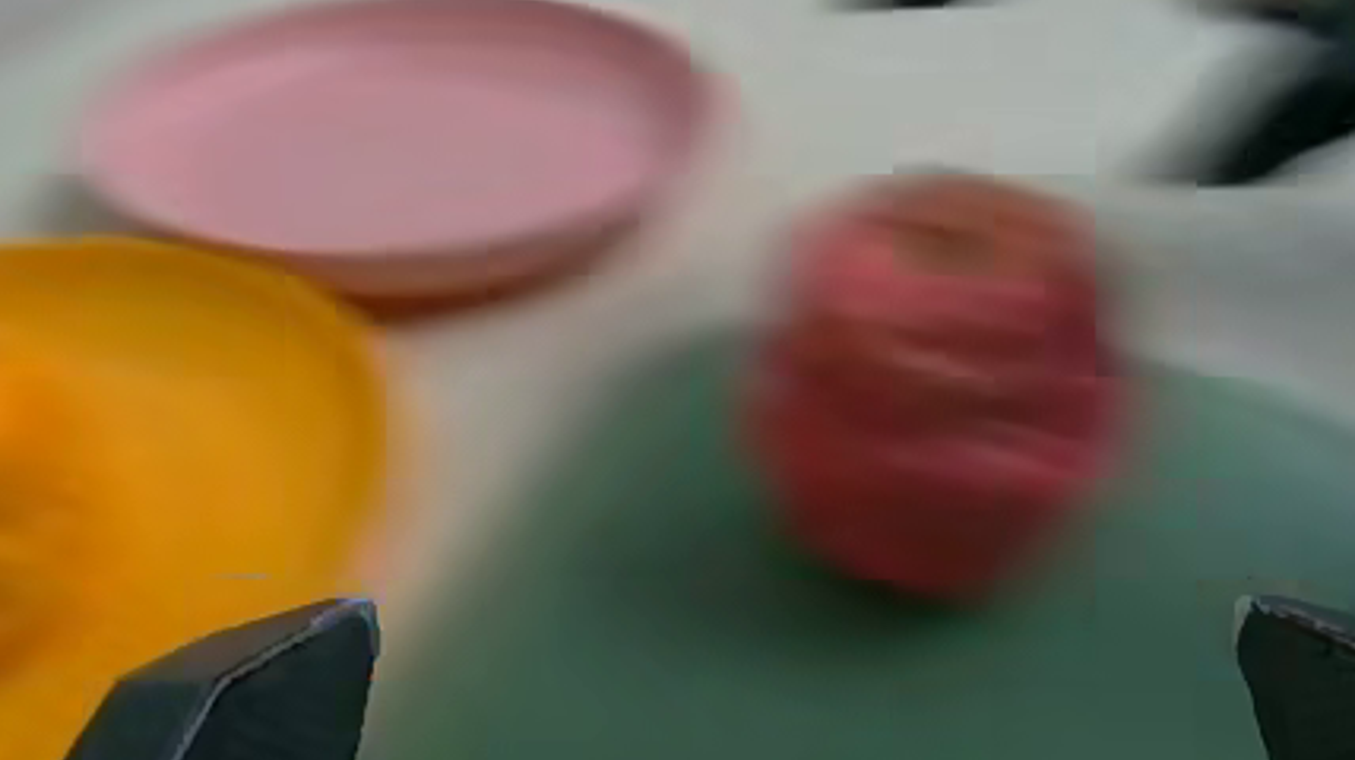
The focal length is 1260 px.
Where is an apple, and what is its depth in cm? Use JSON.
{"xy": [935, 372], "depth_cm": 20.5}
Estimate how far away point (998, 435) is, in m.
0.21
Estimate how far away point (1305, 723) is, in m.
0.09
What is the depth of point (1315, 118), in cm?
18.2
